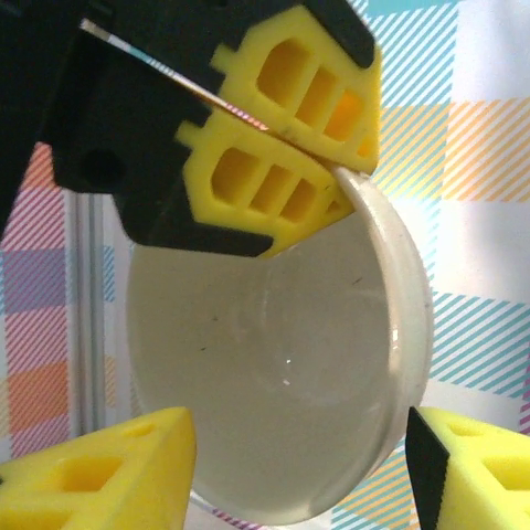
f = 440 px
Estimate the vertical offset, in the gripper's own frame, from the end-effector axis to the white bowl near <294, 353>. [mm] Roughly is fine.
33 millimeters down
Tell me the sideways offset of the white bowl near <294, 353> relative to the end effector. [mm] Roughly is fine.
2 millimeters to the left
